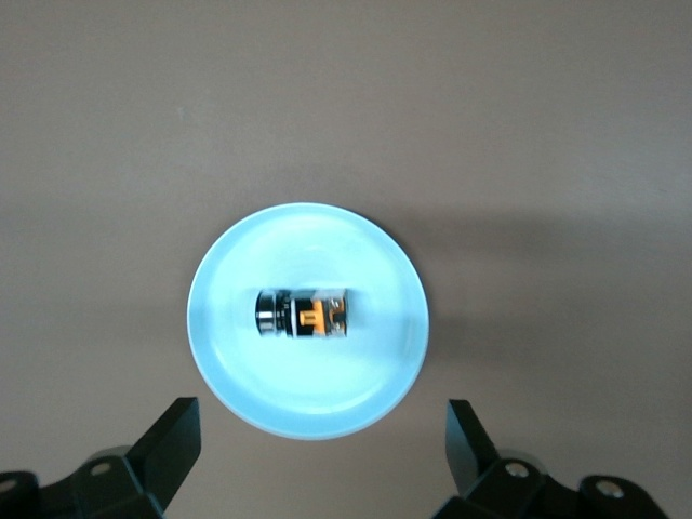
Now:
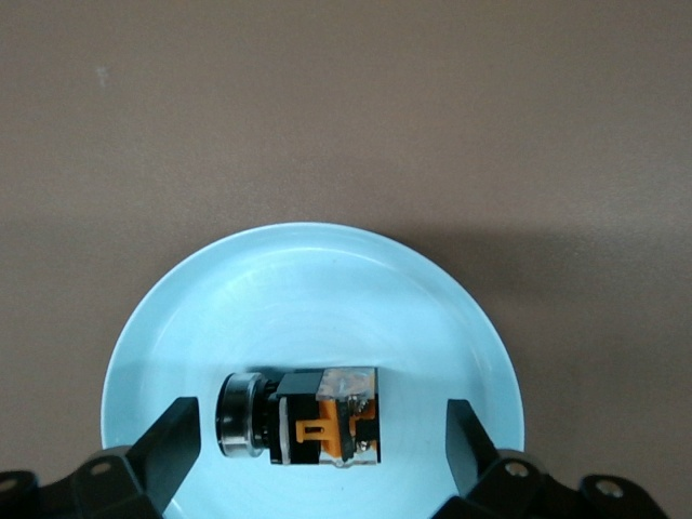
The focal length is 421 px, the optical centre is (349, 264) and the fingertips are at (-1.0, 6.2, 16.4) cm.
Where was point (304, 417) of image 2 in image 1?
[305, 310]
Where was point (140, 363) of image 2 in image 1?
[207, 286]
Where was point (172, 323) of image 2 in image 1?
[225, 263]
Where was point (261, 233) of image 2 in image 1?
[278, 209]
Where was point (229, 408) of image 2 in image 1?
[262, 307]
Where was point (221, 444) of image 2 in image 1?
[258, 327]
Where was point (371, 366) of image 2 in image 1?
[343, 287]
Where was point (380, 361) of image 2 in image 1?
[348, 285]
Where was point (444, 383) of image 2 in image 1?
[386, 297]
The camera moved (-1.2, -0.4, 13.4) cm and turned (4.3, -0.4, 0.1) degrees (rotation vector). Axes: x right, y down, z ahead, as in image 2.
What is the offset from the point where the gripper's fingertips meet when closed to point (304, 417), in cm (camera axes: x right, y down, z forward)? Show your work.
In image 1: (305, 310)
Lens distortion: small
Corrected for the turn = (305, 310) rotated by (-4.3, 0.4, -0.1) degrees = (308, 342)
Parallax in y = 342 - 417 = -75 px
Pixels from centre = 342 - 264 = 78 px
Depth = (focal length * move down - pixels from centre * move ahead) / parallax = (421 * (-0.4) - 78 * 13.4) / (-75) = (-168.4 - 1045.2) / (-75) = -1213.6 / (-75) = 16.2 cm
Right of the camera = (x - centre x) * depth / focal length = (304 - 349) * 16.2 / 421 = -1.7 cm
Down from the camera = (y - centre y) * depth / focal length = (417 - 264) * 16.2 / 421 = 5.9 cm
From the fingertips = (right, down, depth) - fingertips = (-1.7, 5.9, 16.2) - (-1.0, 6.2, 16.4) = (-0.7, -0.3, -0.2) cm
Between the fingers? yes
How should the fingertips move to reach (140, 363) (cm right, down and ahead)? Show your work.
In image 1: (207, 286)
Lens distortion: small
Corrected for the turn = (207, 286) rotated by (-4.3, 0.4, -0.1) degrees = (209, 318)
Parallax in x = 209 - 140 = 69 px
Pixels from centre = 209 - 349 = -140 px
Depth = (focal length * move right - pixels from centre * move ahead) / parallax = (421 * (-1.2) - (-140) * 13.4) / 69 = (-505.2 - (-1876)) / 69 = 1370.8 / 69 = 19.9 cm
Right of the camera ≈ -10.0 cm
Down from the camera ≈ 4.8 cm
From the fingertips = (right, down, depth) - fingertips = (-10.0, 4.8, 19.9) - (-1.0, 6.2, 16.4) = (-9.0, -1.4, 3.5) cm
Between the fingers? no
